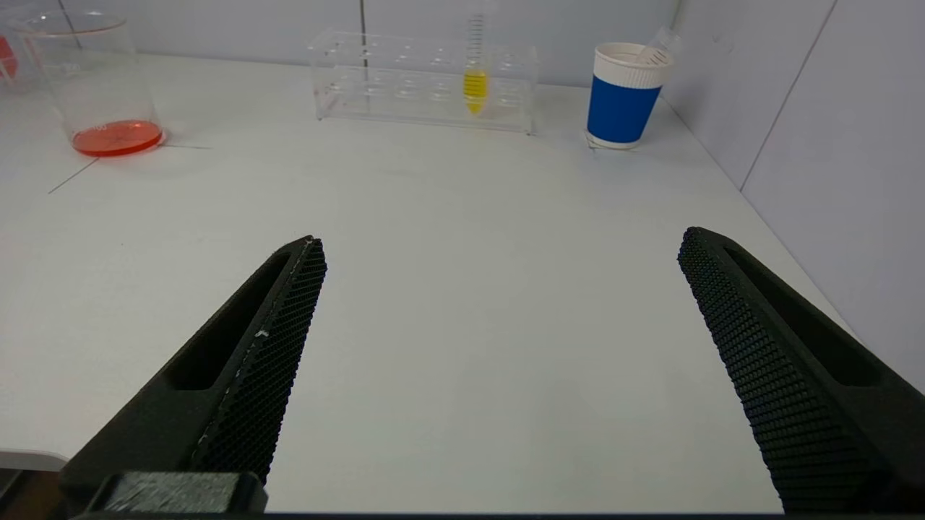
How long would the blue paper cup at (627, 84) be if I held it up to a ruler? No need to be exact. 11 centimeters
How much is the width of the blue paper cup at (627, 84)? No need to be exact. 6 centimeters
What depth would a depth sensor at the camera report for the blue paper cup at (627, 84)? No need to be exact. 45 centimeters
